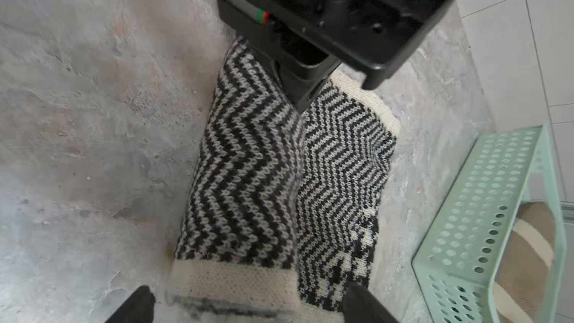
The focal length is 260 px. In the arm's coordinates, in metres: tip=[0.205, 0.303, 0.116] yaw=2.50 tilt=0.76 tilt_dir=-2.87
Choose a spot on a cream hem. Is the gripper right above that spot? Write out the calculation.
Cream hem: at (234, 278)
Going straight down, the gripper lands at: (220, 261)
Gap right in the image ≈ 0.006 m
Gap up in the image ≈ -0.007 m
Image right, in the arm's axes = (cos(yaw), sin(yaw)) = (cos(2.50), sin(2.50)) = (-0.801, 0.598)
Image up, in the arm's axes = (-sin(yaw), cos(yaw)) = (-0.598, -0.801)
Move = gap right * image right + gap up * image up = 0.006 * (-0.801, 0.598) + (-0.007) * (-0.598, -0.801) = (-0.001, 0.009) m
New position = tip + move = (0.205, 0.303) + (-0.001, 0.009) = (0.204, 0.312) m
Distance to move = sqrt((-0.001)^2 + 0.009^2) = 0.009 m
Lined up (within 0.02 m)? 0.009 < 0.02, so yes
